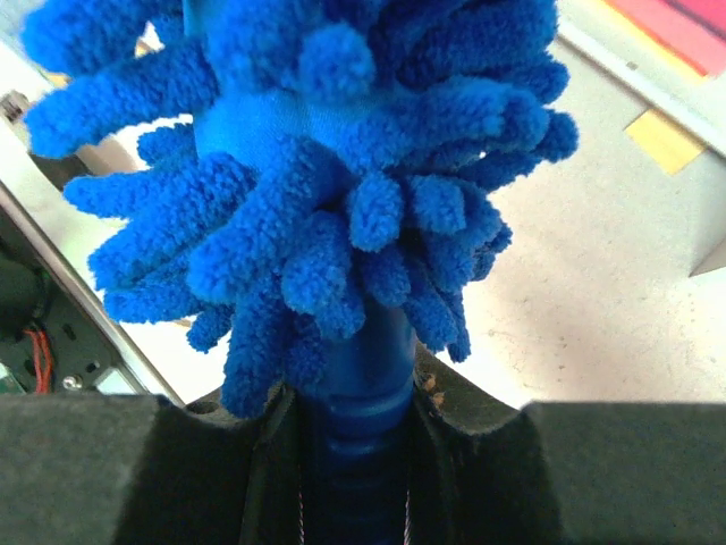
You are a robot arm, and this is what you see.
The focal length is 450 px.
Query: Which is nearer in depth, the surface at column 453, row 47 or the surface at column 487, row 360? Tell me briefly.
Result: Closer: the surface at column 453, row 47
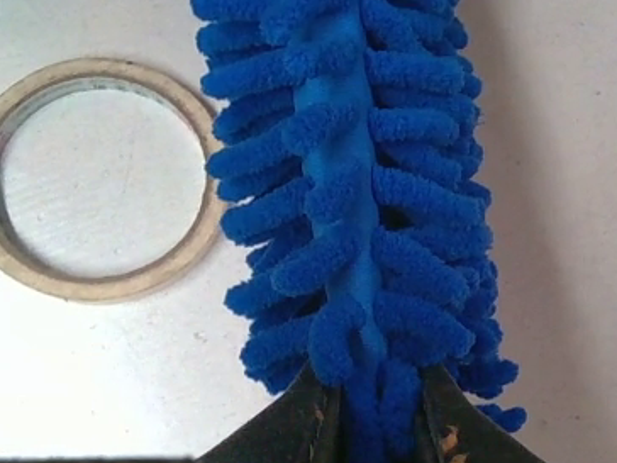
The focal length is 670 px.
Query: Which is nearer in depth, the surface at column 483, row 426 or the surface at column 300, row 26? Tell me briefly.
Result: Closer: the surface at column 483, row 426
